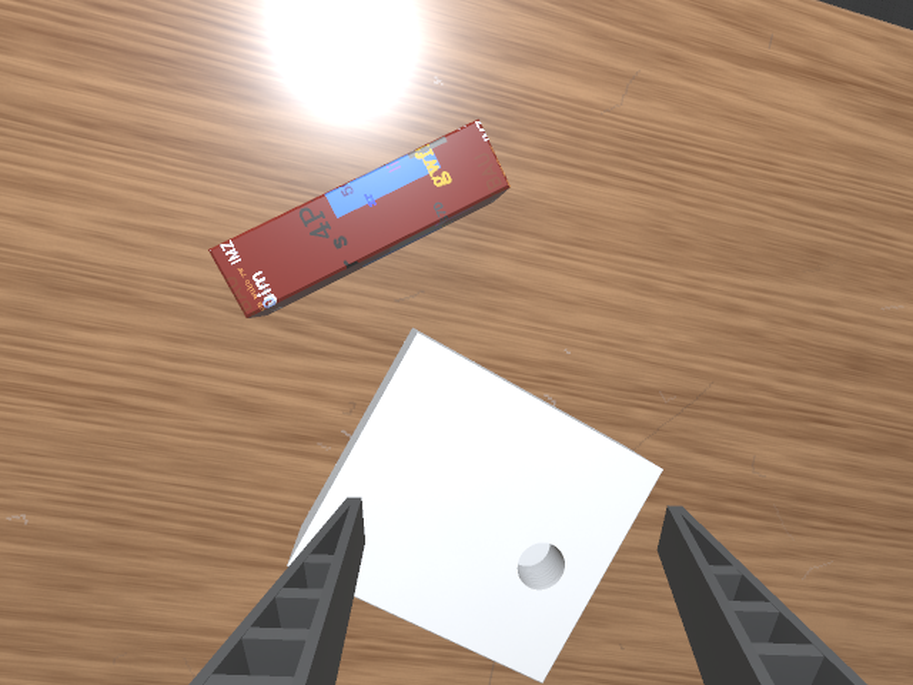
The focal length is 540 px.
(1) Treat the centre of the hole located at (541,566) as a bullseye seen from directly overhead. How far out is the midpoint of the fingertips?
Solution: 0.03 m.
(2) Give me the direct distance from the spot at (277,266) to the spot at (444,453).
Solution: 0.07 m.
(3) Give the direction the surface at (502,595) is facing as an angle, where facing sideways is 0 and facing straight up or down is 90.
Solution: 90 degrees.
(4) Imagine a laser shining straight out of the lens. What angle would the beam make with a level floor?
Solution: 81 degrees.
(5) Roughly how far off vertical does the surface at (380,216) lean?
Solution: 90 degrees.
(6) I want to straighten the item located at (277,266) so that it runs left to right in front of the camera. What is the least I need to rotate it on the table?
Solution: 27 degrees.
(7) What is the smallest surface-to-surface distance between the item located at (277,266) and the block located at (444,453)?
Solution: 0.02 m.
